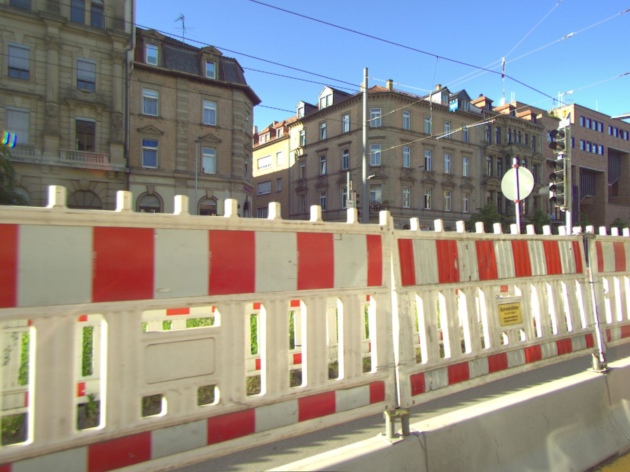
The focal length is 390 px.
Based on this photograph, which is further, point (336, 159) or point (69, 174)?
point (336, 159)

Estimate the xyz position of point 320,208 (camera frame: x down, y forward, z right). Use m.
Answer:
(-2.85, 42.18, 0.54)

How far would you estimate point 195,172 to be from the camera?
27507mm

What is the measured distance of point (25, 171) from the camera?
22399mm

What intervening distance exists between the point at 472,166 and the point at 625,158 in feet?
129

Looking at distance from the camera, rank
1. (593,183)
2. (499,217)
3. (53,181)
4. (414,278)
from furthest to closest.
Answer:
(593,183), (499,217), (53,181), (414,278)

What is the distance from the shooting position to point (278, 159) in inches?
1907

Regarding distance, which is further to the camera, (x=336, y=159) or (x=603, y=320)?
(x=336, y=159)

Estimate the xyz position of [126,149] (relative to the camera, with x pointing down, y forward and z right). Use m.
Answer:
(-5.52, 25.45, -12.51)

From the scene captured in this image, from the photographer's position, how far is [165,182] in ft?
87.5

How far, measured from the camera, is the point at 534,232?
4423 centimetres

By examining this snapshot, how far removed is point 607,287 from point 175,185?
26.9 metres

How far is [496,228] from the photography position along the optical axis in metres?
46.1

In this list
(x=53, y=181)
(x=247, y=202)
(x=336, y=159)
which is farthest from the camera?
(x=336, y=159)

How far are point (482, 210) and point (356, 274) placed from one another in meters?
41.6

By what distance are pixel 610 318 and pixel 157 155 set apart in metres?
27.3

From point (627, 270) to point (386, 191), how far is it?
34446mm

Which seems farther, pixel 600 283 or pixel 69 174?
pixel 69 174

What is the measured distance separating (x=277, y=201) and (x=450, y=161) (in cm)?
2061

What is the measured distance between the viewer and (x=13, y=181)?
22025 mm

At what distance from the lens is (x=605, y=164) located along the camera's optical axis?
6407 cm

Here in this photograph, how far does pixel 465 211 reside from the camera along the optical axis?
143 ft

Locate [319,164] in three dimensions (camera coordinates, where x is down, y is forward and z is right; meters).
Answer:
(-7.63, 42.90, 0.45)
